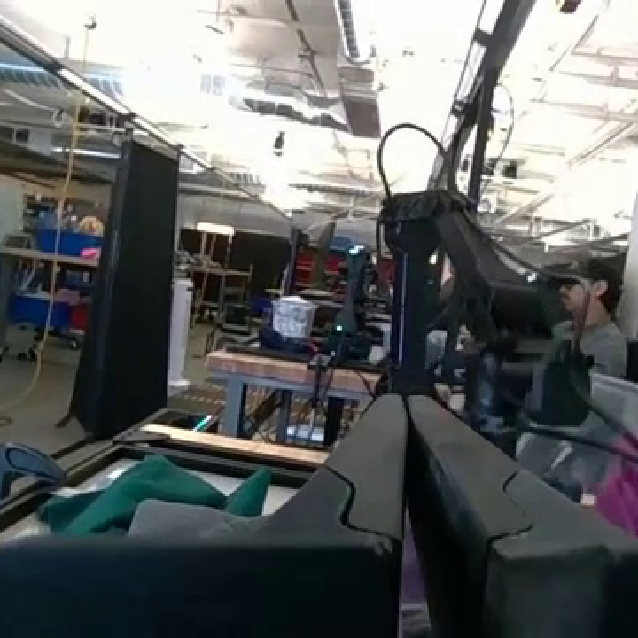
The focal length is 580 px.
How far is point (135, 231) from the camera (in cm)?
355.4
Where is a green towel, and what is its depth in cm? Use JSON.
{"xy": [87, 514], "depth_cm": 52.5}
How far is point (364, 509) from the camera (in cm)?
6.3
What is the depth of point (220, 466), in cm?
81.4
